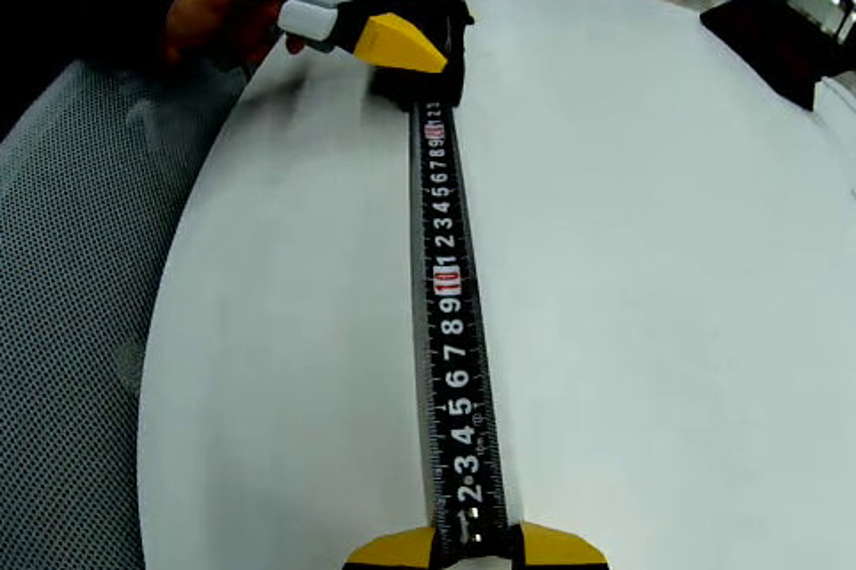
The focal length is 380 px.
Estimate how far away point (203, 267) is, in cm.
16.5
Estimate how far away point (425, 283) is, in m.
0.13
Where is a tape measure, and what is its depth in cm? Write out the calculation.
Pixel: (455, 386)
Opposite edges: (416, 335), (481, 327)
Apparent size = sqrt((481 - 416)**2 + (335 - 327)**2) = 65 px
Real size ~ 2.2 cm
Depth = focal length * real size / apparent size = 380 * 2.2 / 65 = 12.9 cm
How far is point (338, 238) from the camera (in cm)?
16.9
